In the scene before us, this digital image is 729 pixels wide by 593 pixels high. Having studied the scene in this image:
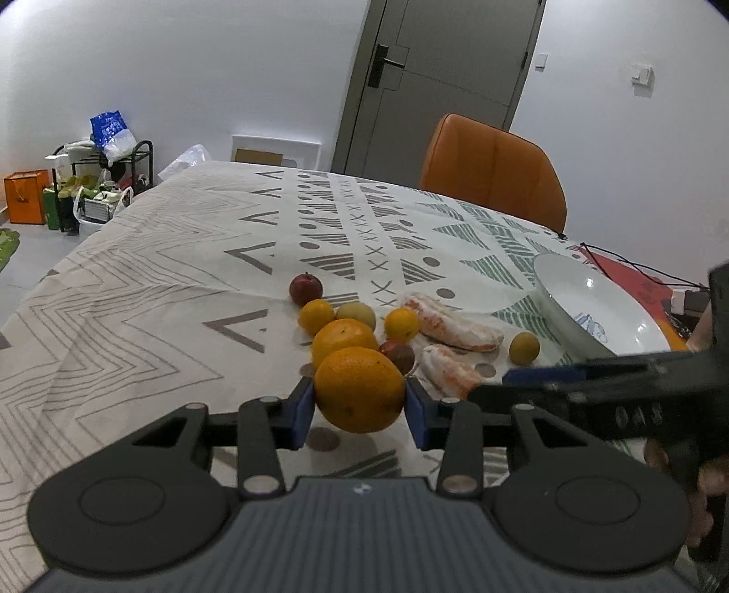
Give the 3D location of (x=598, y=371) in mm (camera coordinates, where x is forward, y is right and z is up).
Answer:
(171, 147, -42)

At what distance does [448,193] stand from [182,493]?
80.1 cm

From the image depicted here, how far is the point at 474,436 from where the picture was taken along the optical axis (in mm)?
79

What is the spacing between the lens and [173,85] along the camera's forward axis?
4.166 feet

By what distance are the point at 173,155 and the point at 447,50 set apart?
1531 millimetres

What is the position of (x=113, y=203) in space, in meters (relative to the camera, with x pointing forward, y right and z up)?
(1.216, -1.153, 0.472)

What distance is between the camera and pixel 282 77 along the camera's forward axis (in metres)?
1.352

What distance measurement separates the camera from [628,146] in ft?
2.682

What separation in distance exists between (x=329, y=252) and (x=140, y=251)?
0.177 meters

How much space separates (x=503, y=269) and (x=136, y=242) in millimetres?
395

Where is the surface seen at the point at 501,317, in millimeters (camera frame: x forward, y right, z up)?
(296, 130, -12)

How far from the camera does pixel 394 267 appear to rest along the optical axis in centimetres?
31.7

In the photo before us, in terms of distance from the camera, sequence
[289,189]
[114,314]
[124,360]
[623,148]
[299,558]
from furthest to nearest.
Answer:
[623,148] → [289,189] → [114,314] → [124,360] → [299,558]

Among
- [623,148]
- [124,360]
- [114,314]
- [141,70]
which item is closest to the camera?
[124,360]

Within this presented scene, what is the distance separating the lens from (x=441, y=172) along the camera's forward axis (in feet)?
2.373

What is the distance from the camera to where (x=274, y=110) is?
1.452m

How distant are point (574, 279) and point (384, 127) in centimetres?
147.4

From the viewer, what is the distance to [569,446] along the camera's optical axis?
72 mm

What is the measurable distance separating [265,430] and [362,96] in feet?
5.683

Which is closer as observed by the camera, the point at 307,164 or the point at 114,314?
the point at 114,314

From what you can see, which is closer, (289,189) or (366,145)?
(289,189)

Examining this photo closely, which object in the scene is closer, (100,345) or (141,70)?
(100,345)

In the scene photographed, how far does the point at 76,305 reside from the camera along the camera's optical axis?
18.5 cm
